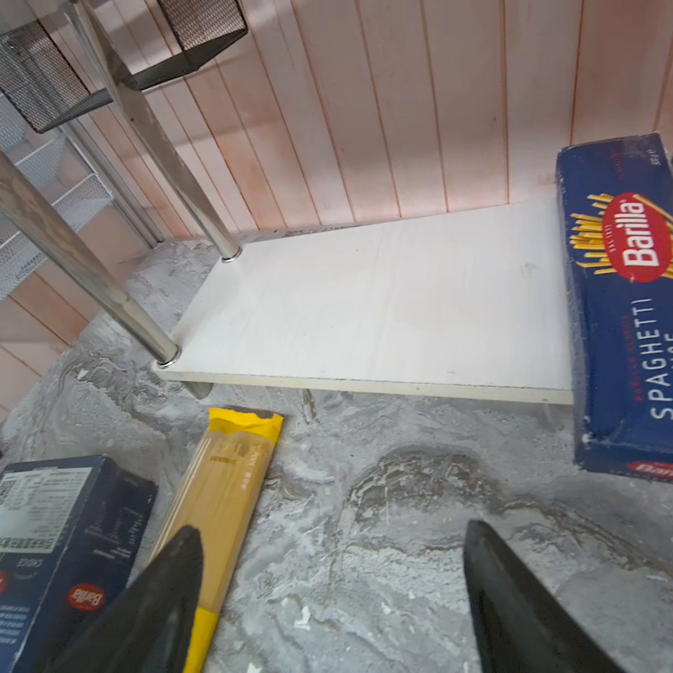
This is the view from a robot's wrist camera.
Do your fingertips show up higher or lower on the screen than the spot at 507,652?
higher

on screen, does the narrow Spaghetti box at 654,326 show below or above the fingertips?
above

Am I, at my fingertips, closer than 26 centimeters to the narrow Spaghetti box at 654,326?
yes

